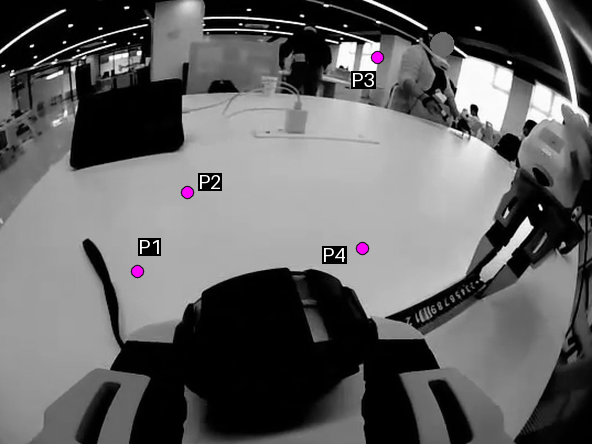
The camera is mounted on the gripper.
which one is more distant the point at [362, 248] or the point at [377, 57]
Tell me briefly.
the point at [377, 57]
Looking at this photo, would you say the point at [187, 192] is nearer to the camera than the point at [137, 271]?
No.
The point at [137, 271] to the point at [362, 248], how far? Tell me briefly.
Best guess: 8.6 inches.
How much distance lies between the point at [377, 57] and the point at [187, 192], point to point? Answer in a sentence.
It comes to 266.8 inches.
